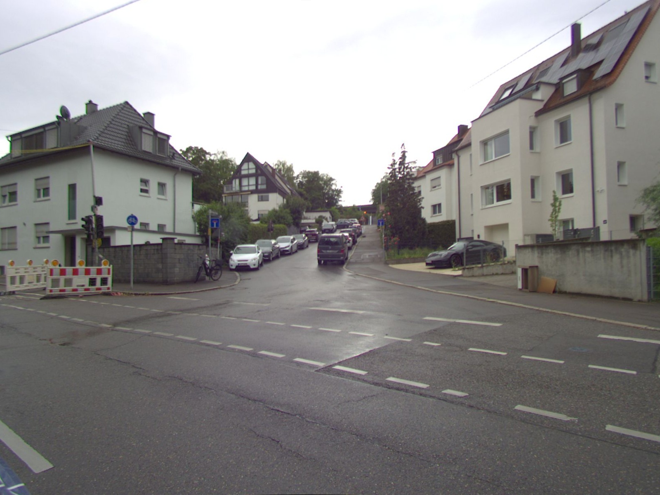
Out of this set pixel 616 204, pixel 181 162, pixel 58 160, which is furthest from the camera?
pixel 181 162

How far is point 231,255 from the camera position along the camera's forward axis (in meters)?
27.8

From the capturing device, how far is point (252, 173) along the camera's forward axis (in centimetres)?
6906

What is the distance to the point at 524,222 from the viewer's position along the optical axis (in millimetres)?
25392

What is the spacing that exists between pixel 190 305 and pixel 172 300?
190cm

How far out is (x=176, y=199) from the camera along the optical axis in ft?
96.3

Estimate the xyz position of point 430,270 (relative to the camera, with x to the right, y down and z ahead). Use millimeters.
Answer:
(5145, 1157, 21564)

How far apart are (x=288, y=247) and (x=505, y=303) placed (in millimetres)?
26209

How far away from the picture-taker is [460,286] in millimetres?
15064

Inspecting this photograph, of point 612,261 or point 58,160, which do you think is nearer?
point 612,261

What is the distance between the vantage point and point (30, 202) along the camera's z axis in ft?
86.6

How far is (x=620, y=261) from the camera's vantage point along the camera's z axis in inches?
437

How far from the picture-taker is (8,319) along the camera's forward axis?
9.51 meters

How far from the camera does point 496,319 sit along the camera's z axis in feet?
27.1

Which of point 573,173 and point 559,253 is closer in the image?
point 559,253

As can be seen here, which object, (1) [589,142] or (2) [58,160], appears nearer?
(1) [589,142]

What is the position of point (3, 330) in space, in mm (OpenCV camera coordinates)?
(-6713, 1657, 8117)

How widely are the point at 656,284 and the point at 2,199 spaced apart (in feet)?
120

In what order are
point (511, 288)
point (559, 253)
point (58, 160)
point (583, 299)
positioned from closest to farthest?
point (583, 299)
point (559, 253)
point (511, 288)
point (58, 160)

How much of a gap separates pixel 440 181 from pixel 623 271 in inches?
1393

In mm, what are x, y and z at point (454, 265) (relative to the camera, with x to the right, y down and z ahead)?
(6006, 829, 20292)

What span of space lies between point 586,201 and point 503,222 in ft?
15.8

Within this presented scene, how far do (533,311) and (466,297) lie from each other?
9.20 ft
